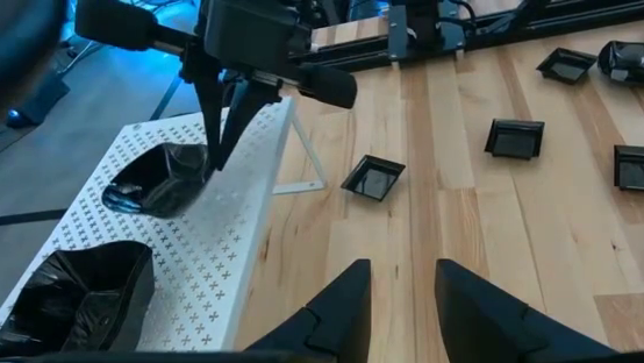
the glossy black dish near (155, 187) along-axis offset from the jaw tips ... 0.184 m.
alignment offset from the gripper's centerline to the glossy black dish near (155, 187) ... Left by 0.179 m, down by 0.026 m.
